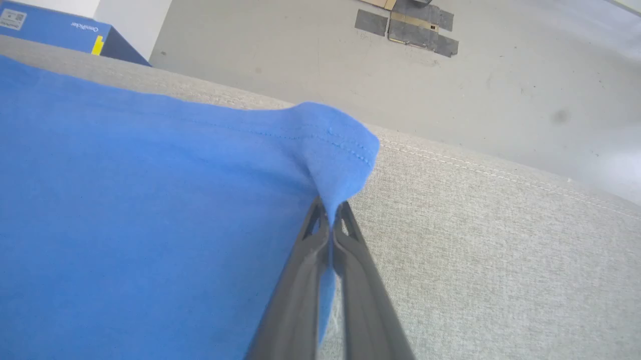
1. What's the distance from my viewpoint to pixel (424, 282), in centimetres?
Close to 16.4 cm.
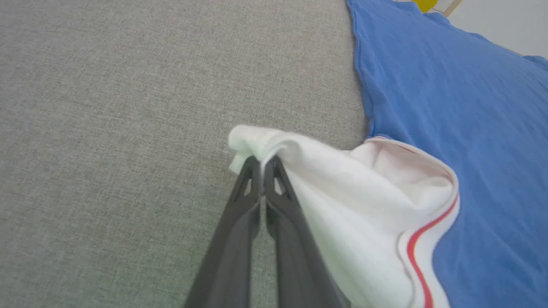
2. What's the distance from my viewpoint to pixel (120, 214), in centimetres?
Close to 12.1 cm.
